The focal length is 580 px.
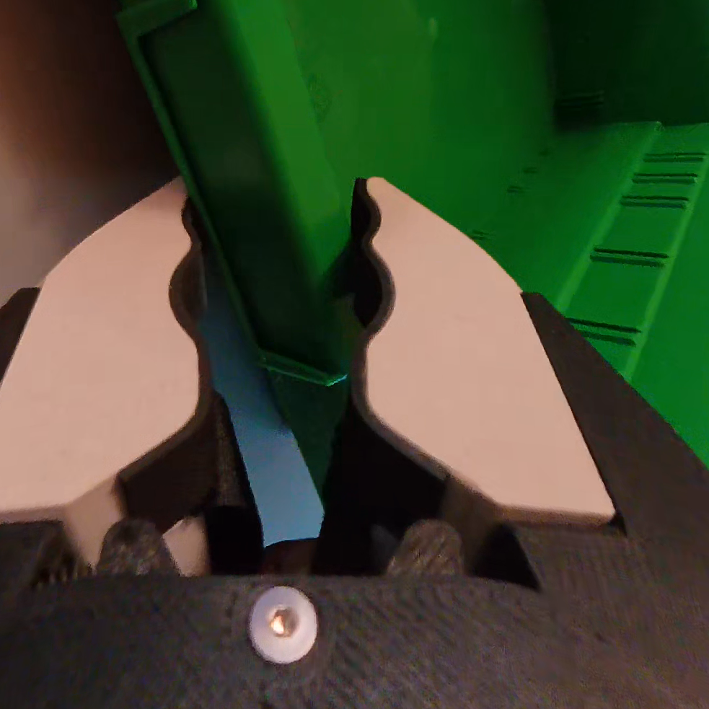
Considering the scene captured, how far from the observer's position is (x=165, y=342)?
0.082 meters

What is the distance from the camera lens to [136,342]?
8.2cm

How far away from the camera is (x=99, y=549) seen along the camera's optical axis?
0.223 ft

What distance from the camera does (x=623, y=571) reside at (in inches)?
2.68

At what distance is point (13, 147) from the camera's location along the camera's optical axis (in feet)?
0.337

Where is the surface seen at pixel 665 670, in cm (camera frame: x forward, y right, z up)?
(6.2, 2.6, -2.5)

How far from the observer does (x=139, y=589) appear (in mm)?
56

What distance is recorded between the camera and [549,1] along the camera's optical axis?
29.1 centimetres

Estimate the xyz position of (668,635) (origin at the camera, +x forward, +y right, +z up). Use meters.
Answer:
(0.064, 0.027, -0.024)

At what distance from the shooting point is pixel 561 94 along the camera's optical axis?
0.321m

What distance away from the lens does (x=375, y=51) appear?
186 millimetres
